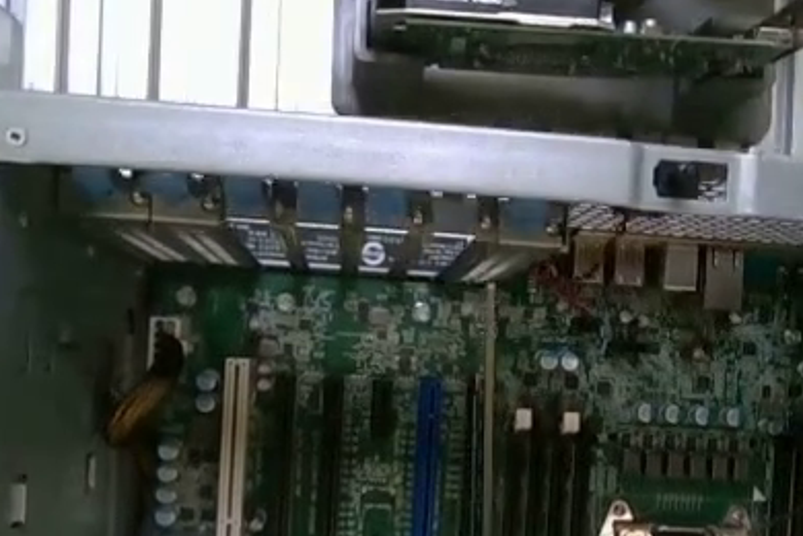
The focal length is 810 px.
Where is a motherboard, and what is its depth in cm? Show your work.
Location: (346, 415)
Edges: (151, 496), (772, 473)
Size in the image = √((772 − 151)² + (496 − 473)²) = 621 px
Physical size ≈ 27.6 cm
Distance = focal length × physical size / size in the image = 810 × 27.6 / 621 = 36.0 cm
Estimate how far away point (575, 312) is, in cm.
36.0
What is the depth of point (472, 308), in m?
0.357
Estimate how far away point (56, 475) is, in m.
0.252
